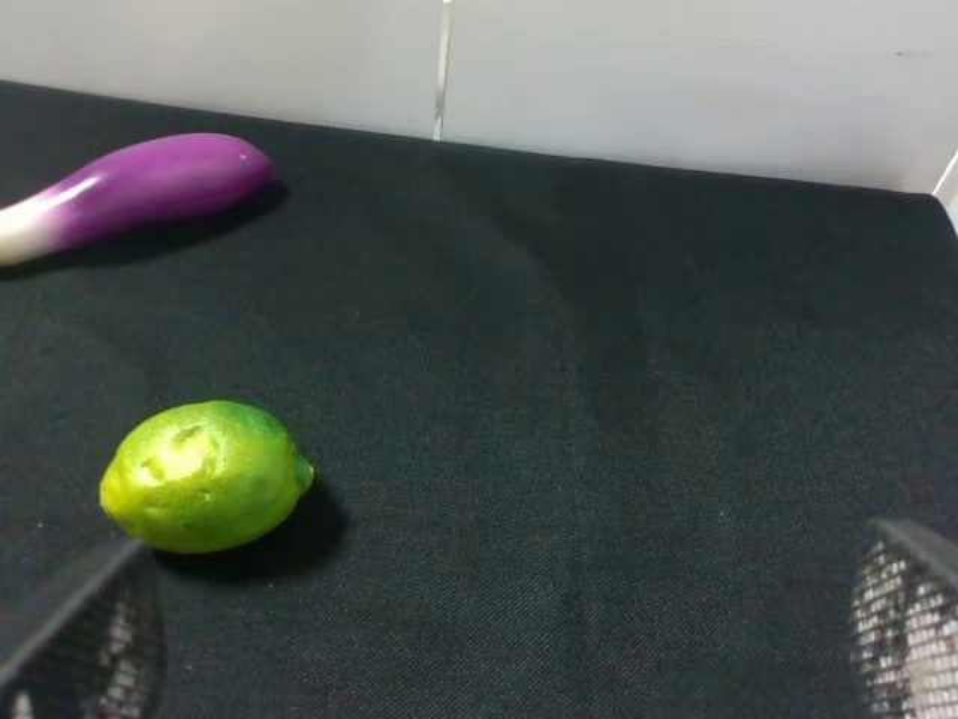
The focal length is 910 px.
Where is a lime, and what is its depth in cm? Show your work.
Pixel: (205, 475)
Edges: (157, 414), (245, 544)
Size in pixels = sqrt((245 - 157)^2 + (544 - 414)^2) = 157 px
True size: about 6.8 cm
Depth = focal length * true size / size in pixels = 910 * 6.8 / 157 = 39.4 cm
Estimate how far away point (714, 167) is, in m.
0.69
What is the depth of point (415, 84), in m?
0.65
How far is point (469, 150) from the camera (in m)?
0.66
